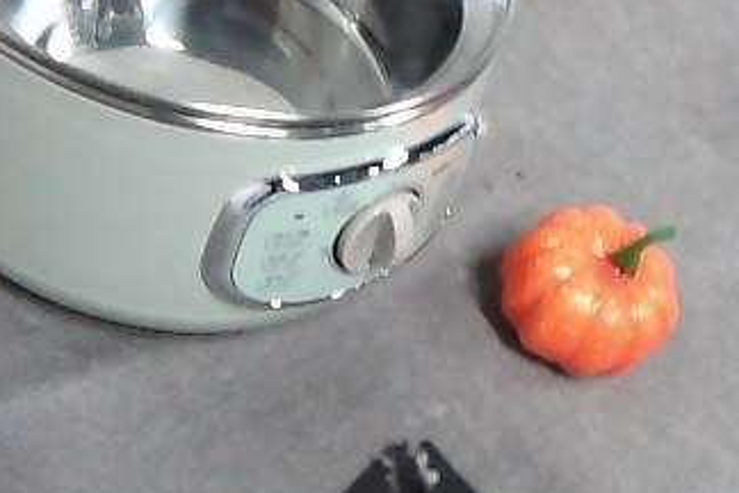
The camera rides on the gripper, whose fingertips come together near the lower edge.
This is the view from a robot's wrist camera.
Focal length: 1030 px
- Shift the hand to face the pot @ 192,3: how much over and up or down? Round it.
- left by 10 cm, then up by 2 cm
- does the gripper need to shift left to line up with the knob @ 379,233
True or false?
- true
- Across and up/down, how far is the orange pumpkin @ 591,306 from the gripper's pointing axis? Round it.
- right by 8 cm, then down by 11 cm
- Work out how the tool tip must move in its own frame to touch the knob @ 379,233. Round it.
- left by 1 cm, then down by 6 cm, then forward by 27 cm
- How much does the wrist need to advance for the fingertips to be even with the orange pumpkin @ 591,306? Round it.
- 31 cm
